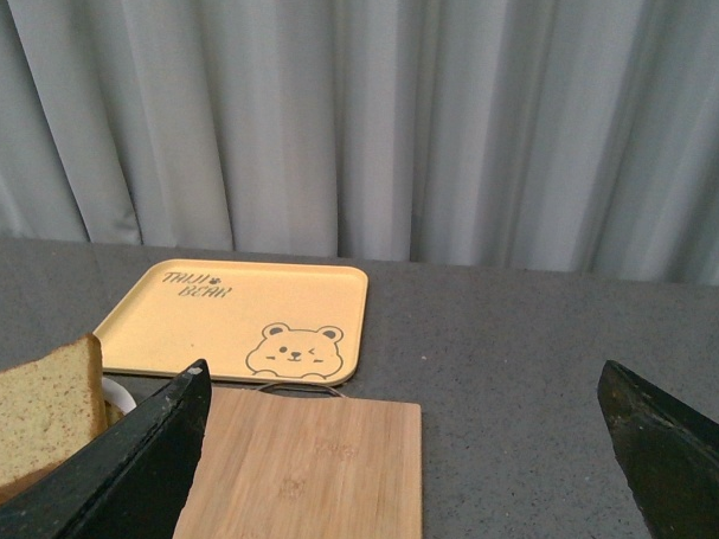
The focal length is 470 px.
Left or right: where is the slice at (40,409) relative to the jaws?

left

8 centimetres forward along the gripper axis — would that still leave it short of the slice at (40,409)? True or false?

true

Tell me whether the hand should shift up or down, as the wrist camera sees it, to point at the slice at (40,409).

down

